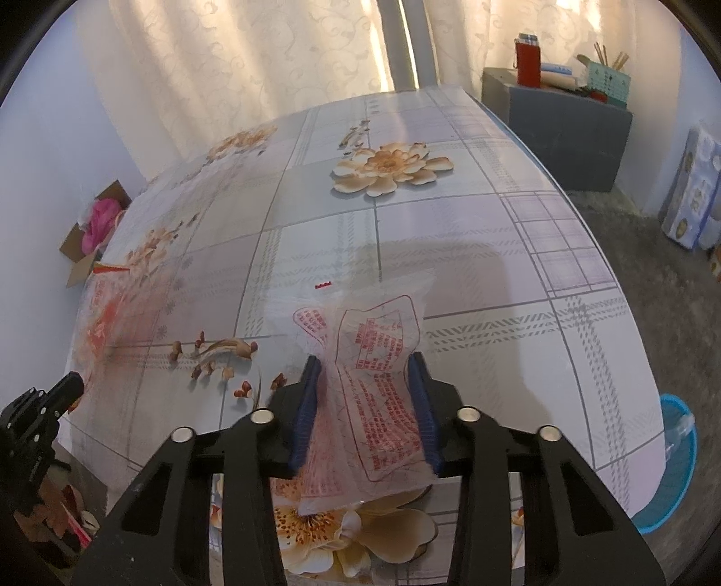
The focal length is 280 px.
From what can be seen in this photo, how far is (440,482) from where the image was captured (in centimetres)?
9.9

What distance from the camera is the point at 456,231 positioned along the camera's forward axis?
0.585 feet

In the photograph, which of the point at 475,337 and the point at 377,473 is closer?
the point at 377,473

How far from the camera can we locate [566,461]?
52mm

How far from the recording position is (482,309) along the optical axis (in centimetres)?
14.2

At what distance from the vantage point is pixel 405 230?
0.614 ft

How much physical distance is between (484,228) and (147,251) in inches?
14.60

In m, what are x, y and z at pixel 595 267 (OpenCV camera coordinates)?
(0.151, -0.020, 0.139)

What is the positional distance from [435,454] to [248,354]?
12.7 centimetres

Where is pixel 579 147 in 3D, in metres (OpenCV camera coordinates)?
(0.730, -0.517, 0.651)

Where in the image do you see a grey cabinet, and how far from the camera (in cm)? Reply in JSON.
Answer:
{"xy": [568, 131], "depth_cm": 61.7}

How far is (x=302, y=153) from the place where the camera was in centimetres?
29.4

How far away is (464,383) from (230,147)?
19.22 inches

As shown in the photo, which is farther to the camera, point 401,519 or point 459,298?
point 459,298

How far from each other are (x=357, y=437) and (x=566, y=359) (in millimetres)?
111

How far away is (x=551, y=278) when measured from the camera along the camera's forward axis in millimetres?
143

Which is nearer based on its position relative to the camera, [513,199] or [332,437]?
[332,437]

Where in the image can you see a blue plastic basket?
(672, 464)

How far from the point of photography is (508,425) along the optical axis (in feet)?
0.35
